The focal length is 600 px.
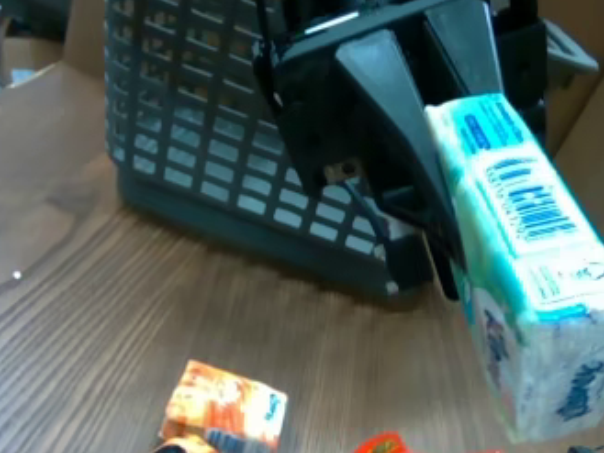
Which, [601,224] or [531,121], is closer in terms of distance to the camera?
[531,121]

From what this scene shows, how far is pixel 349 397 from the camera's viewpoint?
1.520 ft

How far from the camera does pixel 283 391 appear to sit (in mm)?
449

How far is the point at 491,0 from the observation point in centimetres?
20.6

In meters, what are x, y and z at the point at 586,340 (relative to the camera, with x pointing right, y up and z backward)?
(0.053, -0.021, -0.104)

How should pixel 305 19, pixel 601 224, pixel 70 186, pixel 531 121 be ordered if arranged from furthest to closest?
pixel 601 224
pixel 70 186
pixel 305 19
pixel 531 121

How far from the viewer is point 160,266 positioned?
1.767 feet

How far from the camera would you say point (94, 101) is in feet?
2.561

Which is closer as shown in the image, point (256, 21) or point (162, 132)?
point (256, 21)

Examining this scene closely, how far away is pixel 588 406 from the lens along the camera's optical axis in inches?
4.61

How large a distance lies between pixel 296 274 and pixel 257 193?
8.9 centimetres

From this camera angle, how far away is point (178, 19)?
0.493 meters

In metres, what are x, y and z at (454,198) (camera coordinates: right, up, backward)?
(0.036, 0.006, -0.137)

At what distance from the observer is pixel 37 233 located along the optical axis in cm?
53.2

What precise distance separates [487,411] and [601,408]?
405mm

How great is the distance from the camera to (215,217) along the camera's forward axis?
592 mm

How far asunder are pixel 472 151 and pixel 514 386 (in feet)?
0.175

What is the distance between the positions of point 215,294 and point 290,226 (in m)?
0.098

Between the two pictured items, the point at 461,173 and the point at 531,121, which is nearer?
the point at 461,173

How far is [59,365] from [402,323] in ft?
0.977

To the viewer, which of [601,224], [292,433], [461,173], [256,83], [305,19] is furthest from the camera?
[601,224]

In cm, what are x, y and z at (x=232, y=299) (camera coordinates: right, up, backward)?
(-5.9, -6.4, -52.7)

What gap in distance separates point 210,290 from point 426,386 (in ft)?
0.673
